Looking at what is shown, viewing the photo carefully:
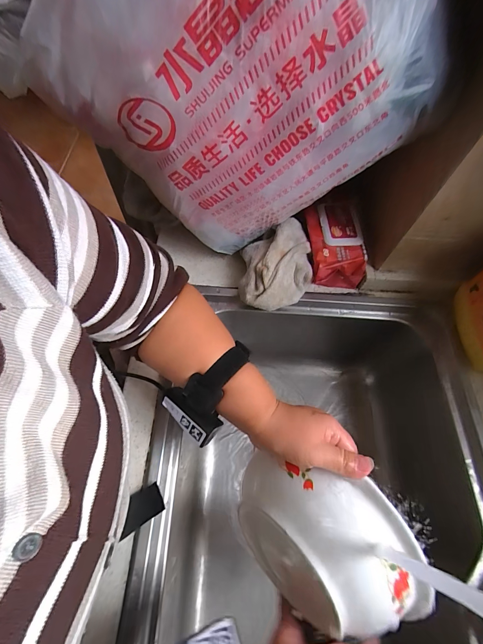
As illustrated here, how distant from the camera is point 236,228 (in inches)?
16.14

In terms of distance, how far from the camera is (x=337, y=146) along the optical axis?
308 millimetres

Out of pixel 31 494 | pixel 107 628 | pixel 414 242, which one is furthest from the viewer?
pixel 414 242

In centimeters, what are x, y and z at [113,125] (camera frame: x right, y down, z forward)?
(-12.7, -19.6, 29.1)

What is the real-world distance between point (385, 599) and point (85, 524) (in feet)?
0.82

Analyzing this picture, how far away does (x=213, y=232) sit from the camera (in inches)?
16.38

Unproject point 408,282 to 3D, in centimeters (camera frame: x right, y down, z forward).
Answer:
(27.7, -6.6, 48.5)

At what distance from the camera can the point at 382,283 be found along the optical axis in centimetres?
49.2

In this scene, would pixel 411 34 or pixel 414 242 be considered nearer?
pixel 411 34

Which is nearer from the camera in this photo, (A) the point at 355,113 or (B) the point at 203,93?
(B) the point at 203,93

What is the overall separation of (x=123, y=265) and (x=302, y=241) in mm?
329

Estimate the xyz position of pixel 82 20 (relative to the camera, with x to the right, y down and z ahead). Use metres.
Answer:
(-0.124, -0.236, 0.229)

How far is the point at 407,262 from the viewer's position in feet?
1.50

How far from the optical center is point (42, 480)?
0.15 metres

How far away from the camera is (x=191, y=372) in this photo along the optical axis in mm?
277

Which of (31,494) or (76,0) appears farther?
(76,0)

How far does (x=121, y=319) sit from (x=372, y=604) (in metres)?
0.31

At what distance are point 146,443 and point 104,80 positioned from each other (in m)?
0.39

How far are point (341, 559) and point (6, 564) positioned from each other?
0.23 metres

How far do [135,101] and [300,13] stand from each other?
15.2 cm

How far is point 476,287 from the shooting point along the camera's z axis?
0.44m

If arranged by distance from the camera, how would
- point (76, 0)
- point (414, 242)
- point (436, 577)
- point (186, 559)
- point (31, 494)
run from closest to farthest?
point (31, 494) < point (436, 577) < point (76, 0) < point (414, 242) < point (186, 559)

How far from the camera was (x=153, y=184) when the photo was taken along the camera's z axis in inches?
14.56
